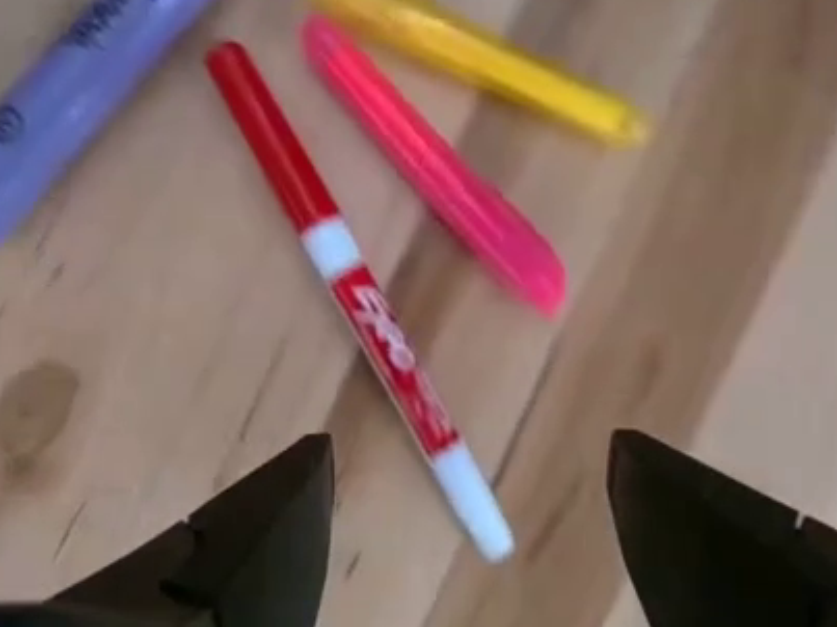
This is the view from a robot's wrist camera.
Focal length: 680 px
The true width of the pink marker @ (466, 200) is 0.012 meters.
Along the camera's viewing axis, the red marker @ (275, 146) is 0.156 meters out.
